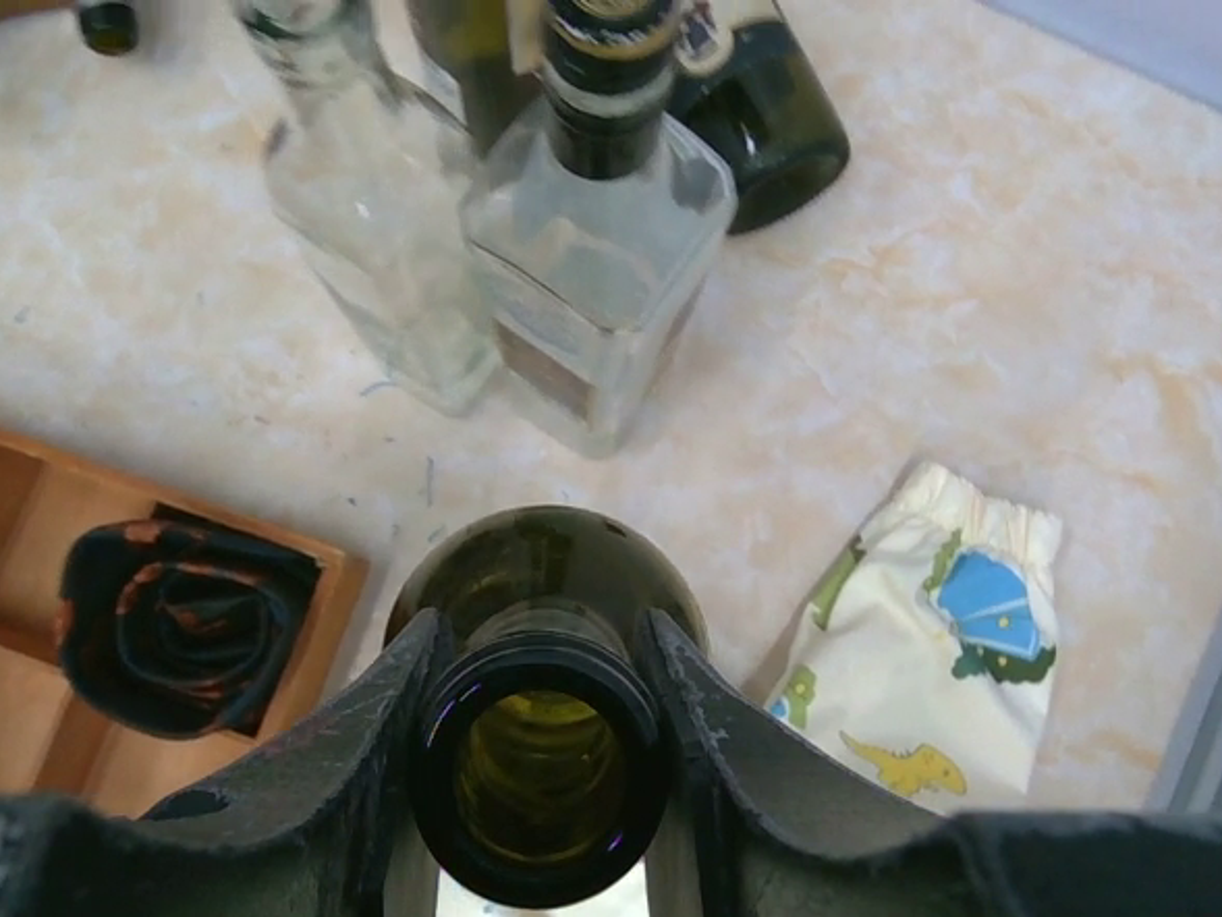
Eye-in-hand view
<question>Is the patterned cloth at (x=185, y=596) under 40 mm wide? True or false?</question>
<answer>false</answer>
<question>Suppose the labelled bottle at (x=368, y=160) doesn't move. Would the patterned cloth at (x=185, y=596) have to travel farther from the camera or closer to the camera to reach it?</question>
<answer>closer</answer>
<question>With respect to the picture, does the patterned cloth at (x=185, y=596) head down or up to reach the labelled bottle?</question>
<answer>up</answer>
